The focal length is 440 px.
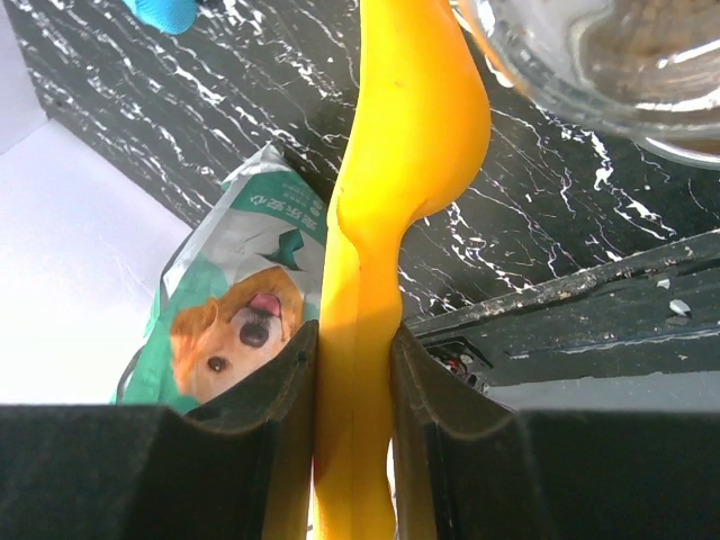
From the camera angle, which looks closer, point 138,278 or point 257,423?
point 257,423

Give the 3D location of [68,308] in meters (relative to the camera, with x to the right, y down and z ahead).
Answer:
(-0.515, 0.060, 0.769)

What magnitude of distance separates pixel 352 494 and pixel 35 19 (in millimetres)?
735

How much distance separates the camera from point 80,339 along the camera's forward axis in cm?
76.6

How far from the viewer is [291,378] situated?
9.5cm

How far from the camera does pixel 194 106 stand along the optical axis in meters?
0.53

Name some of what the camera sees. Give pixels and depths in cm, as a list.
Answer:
- yellow scoop [411,135]: 11.9 cm

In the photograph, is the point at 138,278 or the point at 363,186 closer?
the point at 363,186

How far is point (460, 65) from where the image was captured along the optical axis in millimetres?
123

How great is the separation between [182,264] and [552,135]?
31.7 cm

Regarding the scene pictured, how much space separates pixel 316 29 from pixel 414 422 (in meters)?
0.36

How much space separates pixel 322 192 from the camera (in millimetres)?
523

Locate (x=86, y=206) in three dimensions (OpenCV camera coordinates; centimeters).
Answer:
(-51.6, -12.8, 82.1)

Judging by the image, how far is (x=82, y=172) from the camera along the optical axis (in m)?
0.83

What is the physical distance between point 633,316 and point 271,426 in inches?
17.37

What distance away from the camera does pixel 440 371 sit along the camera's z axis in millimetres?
100

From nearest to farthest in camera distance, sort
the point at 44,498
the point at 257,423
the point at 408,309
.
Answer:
the point at 44,498
the point at 257,423
the point at 408,309

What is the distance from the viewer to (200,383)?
31.9 cm
